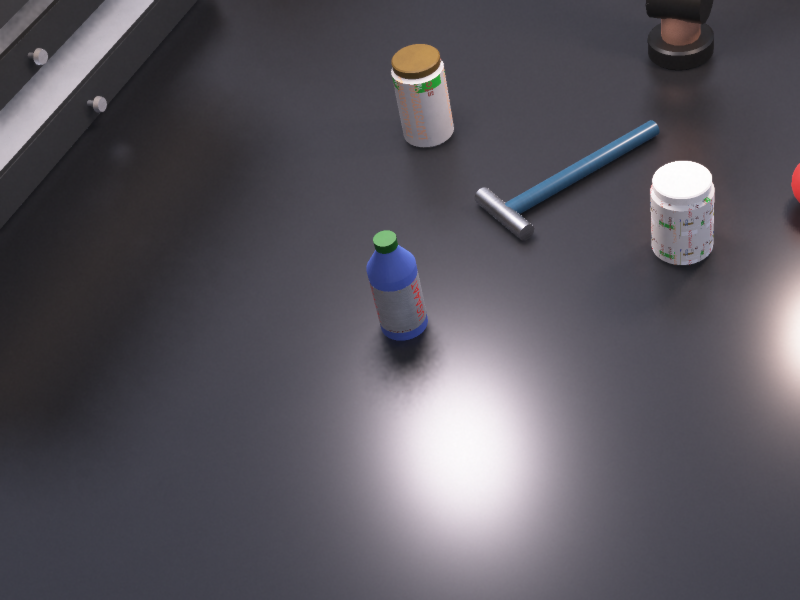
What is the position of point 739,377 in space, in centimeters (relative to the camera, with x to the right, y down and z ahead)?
(41.9, 9.6, 152.3)

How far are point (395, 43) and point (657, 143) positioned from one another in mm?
542

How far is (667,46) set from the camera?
1.966m

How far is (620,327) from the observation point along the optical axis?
5.289 ft

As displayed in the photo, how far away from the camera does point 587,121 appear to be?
1.922 metres

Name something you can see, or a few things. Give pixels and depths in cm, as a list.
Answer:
- hammer (559, 182): 180.0 cm

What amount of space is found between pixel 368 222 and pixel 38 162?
57.3 cm

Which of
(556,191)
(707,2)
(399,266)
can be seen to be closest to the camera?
(399,266)

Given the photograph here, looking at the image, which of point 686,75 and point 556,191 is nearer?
point 556,191

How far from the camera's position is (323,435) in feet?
5.137

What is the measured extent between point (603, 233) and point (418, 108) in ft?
1.164

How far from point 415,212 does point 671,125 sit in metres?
0.417

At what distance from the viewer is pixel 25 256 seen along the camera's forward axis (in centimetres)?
191.4

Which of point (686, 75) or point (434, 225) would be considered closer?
point (434, 225)

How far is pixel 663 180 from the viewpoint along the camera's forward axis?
161.4 cm

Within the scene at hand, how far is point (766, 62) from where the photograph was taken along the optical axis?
1.953 meters

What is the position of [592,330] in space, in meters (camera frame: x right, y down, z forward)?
(0.252, 0.040, 1.616)

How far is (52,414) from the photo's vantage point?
65.68 inches
